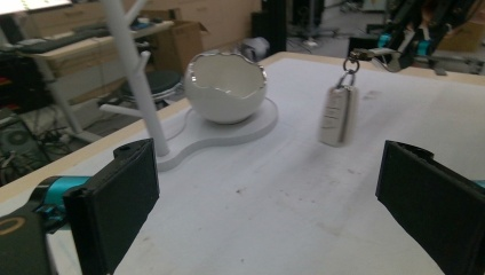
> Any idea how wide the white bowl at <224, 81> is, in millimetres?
That'd be about 127 millimetres.
